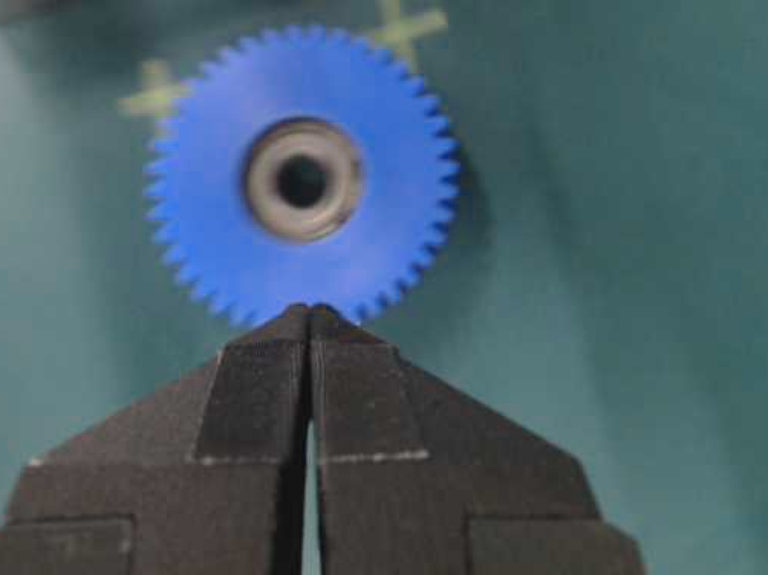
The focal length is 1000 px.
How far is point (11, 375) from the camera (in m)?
0.291
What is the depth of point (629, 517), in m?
0.272
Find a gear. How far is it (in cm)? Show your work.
Pixel: (202, 155)
Edges: (151, 198), (457, 155)
Size in pixels = sqrt((457 - 151)^2 + (198 - 155)^2) = 309 px
True size: about 8.6 cm
Distance from the camera = focal length * true size / size in pixels = 1000 * 8.6 / 309 = 27.8 cm
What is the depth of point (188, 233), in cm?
26.7
